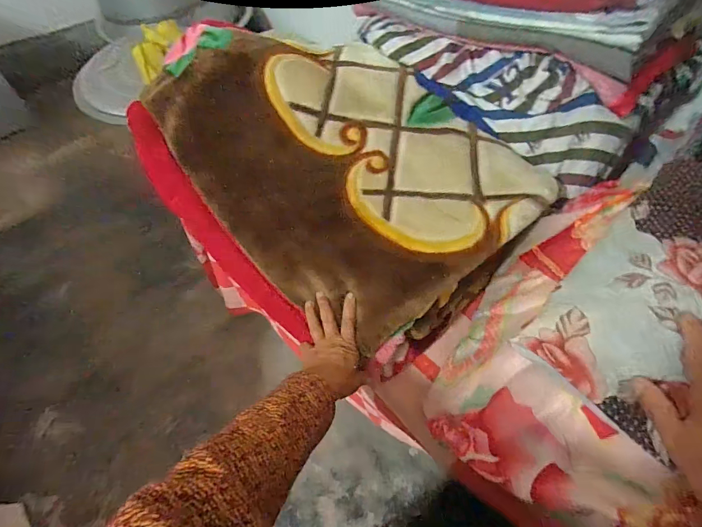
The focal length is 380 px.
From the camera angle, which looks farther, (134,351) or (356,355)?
(134,351)

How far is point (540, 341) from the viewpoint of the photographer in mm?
358

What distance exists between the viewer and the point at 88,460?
0.988 metres

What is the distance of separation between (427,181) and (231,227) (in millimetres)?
311

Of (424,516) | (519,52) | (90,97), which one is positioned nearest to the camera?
(519,52)

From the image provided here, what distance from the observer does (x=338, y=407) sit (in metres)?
0.964

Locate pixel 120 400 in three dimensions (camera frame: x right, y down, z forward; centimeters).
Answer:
(-64.7, 38.4, 105.8)

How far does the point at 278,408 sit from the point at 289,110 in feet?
1.546

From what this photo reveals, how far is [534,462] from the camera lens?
375 mm

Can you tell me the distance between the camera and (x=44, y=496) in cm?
90.6

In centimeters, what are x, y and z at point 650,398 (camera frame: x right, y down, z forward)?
(25.7, 11.6, 32.3)

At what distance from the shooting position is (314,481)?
0.886m

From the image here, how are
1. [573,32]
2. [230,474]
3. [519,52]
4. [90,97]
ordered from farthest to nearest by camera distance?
1. [90,97]
2. [519,52]
3. [573,32]
4. [230,474]

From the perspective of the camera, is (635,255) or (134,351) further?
(134,351)

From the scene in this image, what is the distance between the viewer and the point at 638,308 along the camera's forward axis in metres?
0.343

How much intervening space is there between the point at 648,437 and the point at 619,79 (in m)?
0.494

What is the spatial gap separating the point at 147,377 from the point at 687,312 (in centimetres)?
120.9

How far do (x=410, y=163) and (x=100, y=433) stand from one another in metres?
1.071

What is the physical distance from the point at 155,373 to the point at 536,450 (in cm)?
106.4

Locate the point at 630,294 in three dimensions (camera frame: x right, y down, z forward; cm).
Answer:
(25.9, 2.9, 34.9)

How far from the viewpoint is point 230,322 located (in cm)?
119.8

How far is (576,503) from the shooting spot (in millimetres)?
354

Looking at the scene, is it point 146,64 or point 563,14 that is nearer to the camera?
point 563,14
